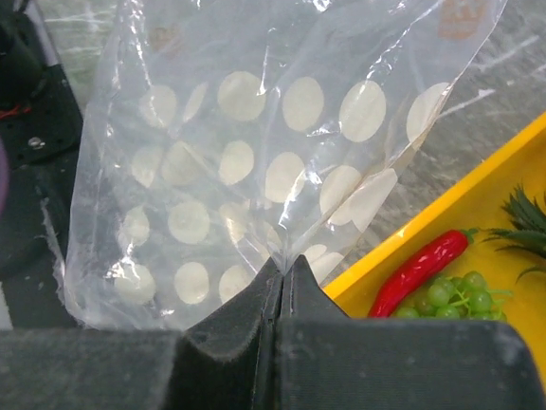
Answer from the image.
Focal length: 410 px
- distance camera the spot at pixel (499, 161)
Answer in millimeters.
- About 355 mm.
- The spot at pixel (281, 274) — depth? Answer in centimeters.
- About 11.9 cm.
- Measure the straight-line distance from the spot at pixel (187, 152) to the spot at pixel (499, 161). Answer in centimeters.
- About 28.5 cm.
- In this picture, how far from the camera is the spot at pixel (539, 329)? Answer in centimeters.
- About 35.4 cm.
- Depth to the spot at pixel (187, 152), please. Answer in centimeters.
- About 21.5 cm.
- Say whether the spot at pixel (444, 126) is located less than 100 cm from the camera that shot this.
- Yes.
